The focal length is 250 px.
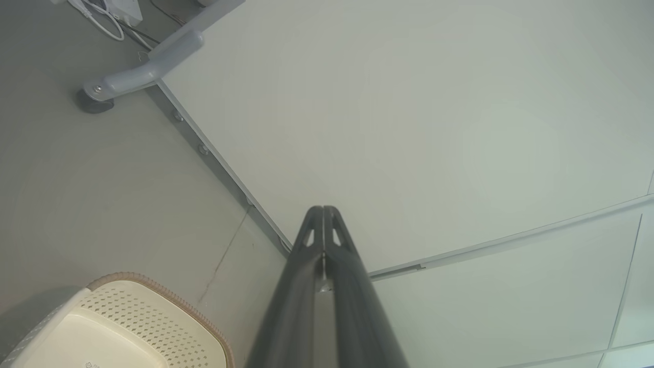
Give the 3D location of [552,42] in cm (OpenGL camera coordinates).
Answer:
(46.5, 27.6, -48.3)

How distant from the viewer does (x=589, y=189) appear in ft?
2.168

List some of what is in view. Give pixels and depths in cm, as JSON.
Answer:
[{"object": "basket", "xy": [128, 327], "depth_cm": 39.3}]

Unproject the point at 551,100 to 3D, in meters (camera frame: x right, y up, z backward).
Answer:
(0.517, 0.175, -0.547)

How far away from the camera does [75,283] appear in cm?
38.1

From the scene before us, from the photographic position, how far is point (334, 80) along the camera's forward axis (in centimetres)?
57.1

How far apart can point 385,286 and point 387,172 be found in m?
0.537

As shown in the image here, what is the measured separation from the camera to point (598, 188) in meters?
0.655

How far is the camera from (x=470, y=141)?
0.627 m

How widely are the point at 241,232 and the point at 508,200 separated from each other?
813mm

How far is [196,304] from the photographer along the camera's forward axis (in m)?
0.566

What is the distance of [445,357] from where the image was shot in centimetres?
123.1

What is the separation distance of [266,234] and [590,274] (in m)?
1.143

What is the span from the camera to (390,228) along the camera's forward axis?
2.741ft

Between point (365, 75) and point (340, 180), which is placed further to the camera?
point (340, 180)

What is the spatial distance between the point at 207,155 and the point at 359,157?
1.535 ft

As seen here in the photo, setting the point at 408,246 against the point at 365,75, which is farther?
the point at 408,246

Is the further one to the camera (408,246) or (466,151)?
(408,246)
